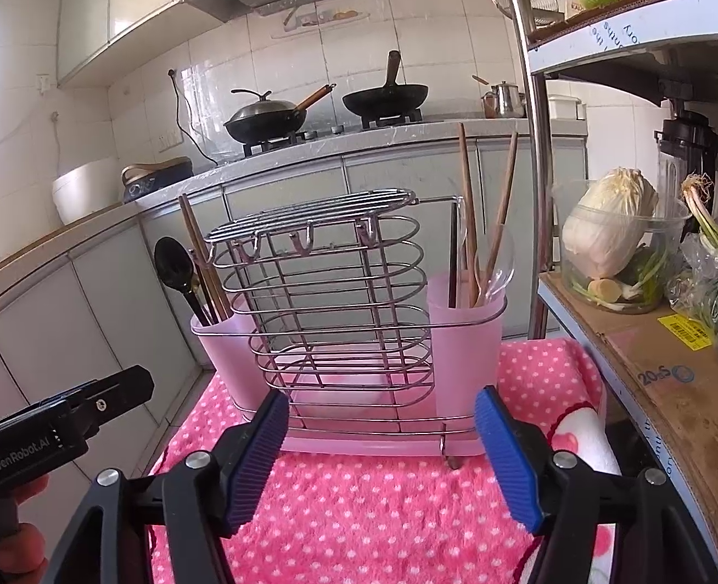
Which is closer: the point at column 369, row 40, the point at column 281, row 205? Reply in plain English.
Going with the point at column 281, row 205.

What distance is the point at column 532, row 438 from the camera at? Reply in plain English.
The camera is 8.2 cm from the point at column 532, row 438.

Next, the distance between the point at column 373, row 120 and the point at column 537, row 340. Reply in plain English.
I get 103.6 cm.

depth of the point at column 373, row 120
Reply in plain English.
113.4 cm or so.

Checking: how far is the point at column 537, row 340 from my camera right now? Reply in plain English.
Maybe 38.7 cm.

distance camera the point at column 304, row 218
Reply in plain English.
Approximately 21.0 cm.

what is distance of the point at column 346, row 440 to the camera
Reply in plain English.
I'd estimate 29.5 cm.

